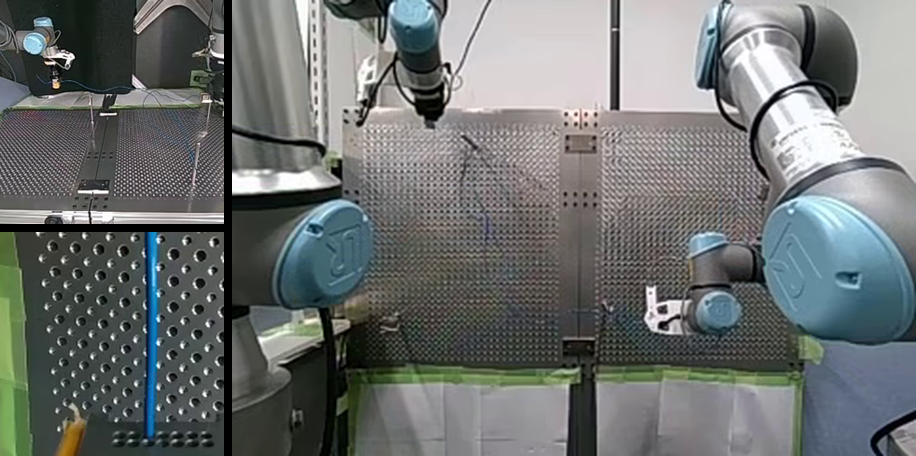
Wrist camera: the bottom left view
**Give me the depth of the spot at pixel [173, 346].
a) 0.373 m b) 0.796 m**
a)

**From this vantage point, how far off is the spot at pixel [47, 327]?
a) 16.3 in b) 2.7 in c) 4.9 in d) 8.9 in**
a)

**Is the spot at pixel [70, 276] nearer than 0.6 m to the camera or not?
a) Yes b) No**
a)

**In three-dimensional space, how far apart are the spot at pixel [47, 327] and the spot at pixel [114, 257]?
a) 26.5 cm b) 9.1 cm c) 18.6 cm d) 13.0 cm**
b)

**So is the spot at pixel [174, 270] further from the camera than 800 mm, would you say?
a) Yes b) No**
b)

